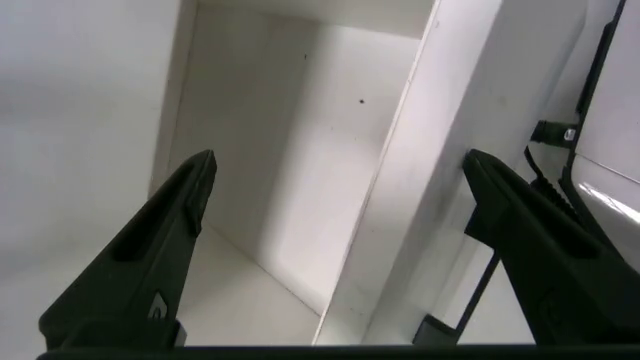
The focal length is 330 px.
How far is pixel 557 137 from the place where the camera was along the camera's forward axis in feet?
1.209
